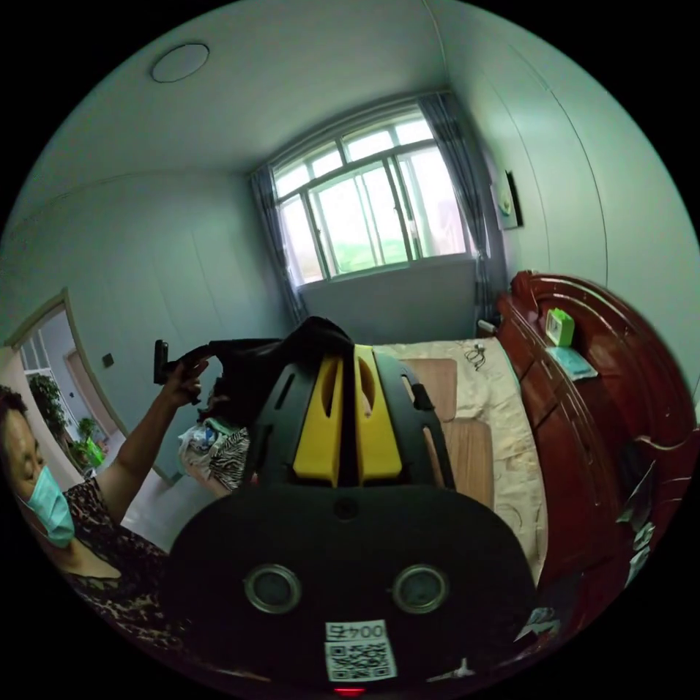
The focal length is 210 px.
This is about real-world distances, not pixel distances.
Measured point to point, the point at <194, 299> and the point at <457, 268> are 353 centimeters apart.
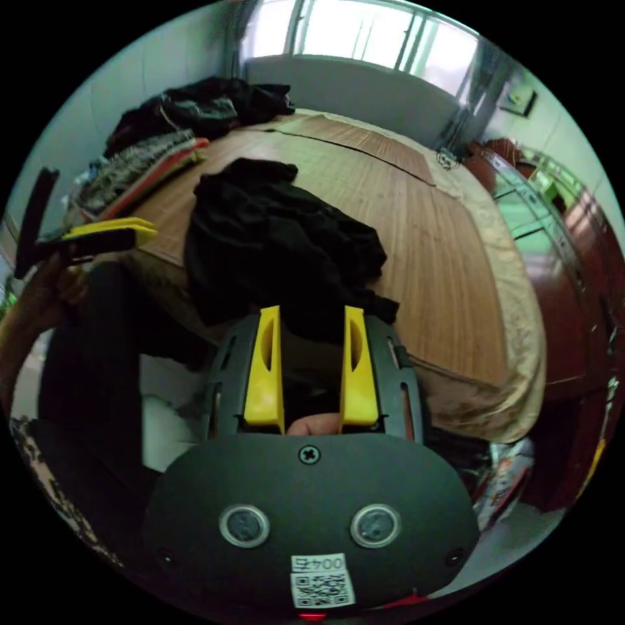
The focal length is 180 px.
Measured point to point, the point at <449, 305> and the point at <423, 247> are 18 centimeters apart.
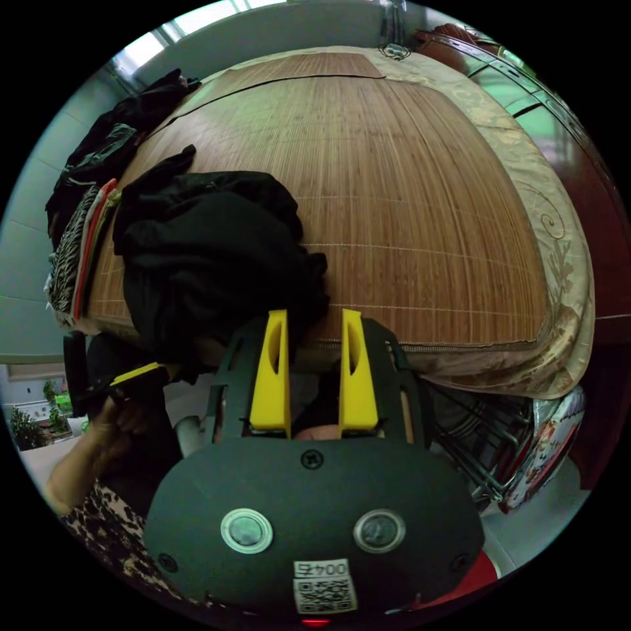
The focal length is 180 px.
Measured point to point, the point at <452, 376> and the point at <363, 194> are 38 centimeters apart.
